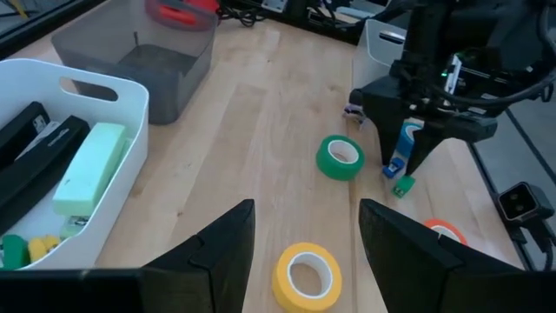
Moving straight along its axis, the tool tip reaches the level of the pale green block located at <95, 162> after 0.136 meters.
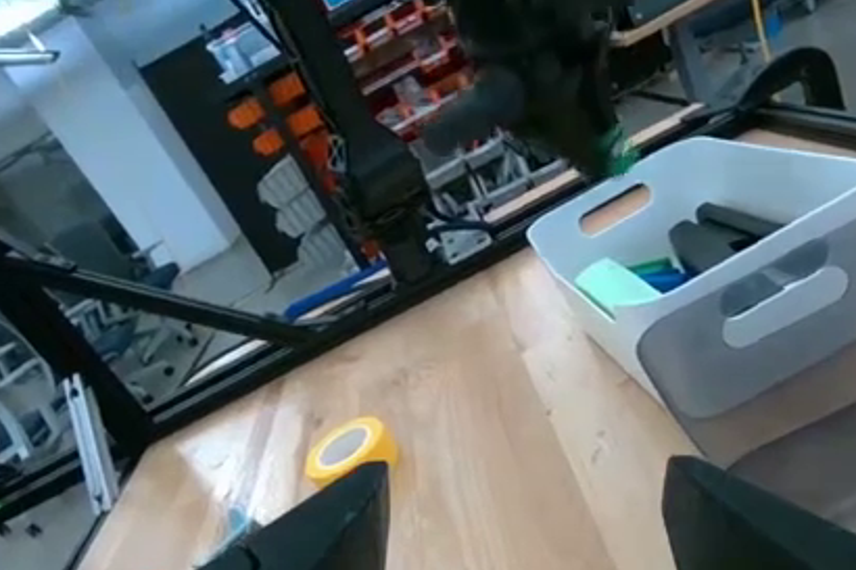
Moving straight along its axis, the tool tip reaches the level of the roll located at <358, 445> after 0.330 meters.
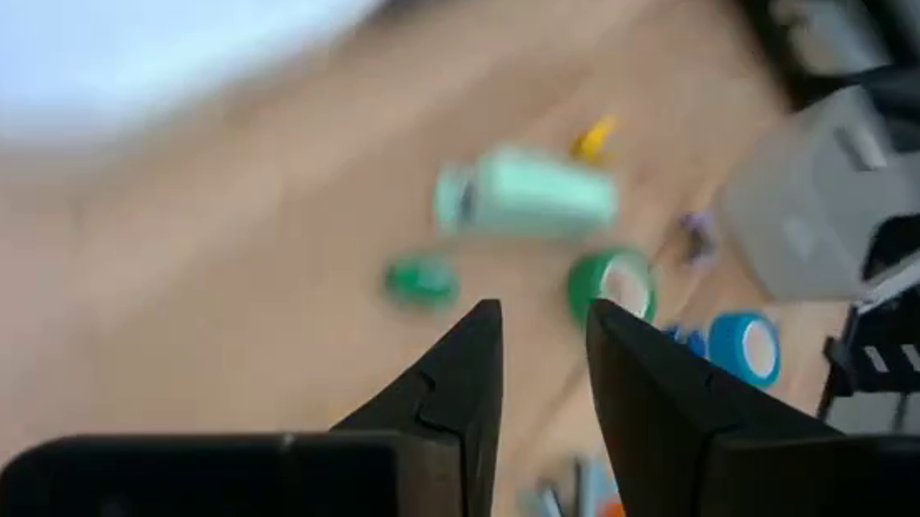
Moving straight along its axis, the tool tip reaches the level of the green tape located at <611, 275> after 0.227 meters.
